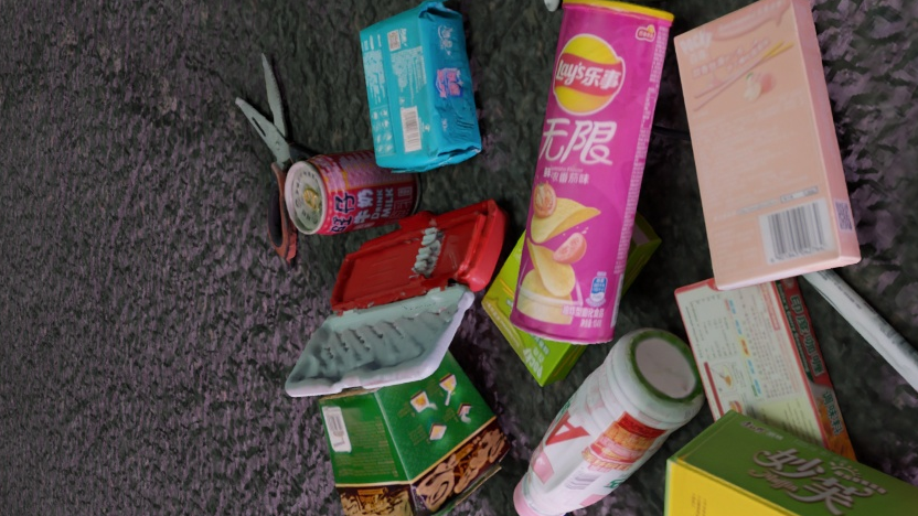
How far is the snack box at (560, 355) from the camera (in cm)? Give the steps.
Opposite edges: (643, 217), (530, 375)
True size across the view ≈ 14.0 cm
Apparent size = √((643 - 530)² + (375 - 217)²) = 194 px
Focal length ≈ 1010 px
Distance from the camera = focal length · true size / apparent size = 1010 · 14.0 / 194 = 72.9 cm
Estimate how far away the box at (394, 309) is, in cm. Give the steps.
Opposite edges: (286, 392), (496, 203)
True size across the view ≈ 22.3 cm
Apparent size = √((496 - 286)² + (392 - 203)²) = 283 px
Distance from the camera = focal length · true size / apparent size = 1010 · 22.3 / 283 = 79.6 cm
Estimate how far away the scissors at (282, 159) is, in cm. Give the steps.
Opposite edges: (260, 55), (289, 265)
True size across the view ≈ 20.8 cm
Apparent size = √((289 - 260)² + (265 - 55)²) = 212 px
Distance from the camera = focal length · true size / apparent size = 1010 · 20.8 / 212 = 99.1 cm
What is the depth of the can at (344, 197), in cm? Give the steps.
Opposite edges: (285, 201), (421, 185)
True size across the view ≈ 11.4 cm
Apparent size = √((421 - 285)² + (201 - 185)²) = 137 px
Distance from the camera = focal length · true size / apparent size = 1010 · 11.4 / 137 = 84.0 cm
